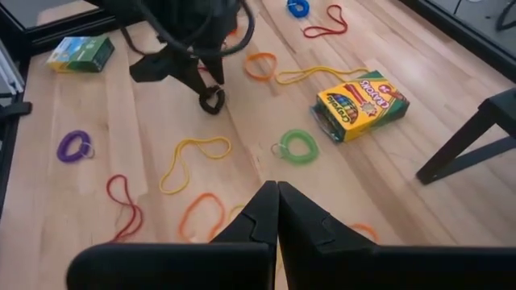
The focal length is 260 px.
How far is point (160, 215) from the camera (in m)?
0.319
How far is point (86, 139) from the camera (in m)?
0.398
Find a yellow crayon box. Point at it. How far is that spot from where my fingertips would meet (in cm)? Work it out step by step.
Where the fingertips would meet: pixel (281, 190), depth ≈ 10.9 cm
Yellow crayon box: pixel (364, 103), depth ≈ 34.2 cm
Ahead = object depth - fingertip depth = 34.2 - 10.9 = 23.3 cm
Right of the fingertips ≈ 13.3 cm
Down from the fingertips ≈ -7.5 cm
Straight-line distance = √(ahead² + right² + down²) = √(23.3² + 13.3² + (-7.5)²) = 27.9 cm
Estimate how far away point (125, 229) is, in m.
0.314
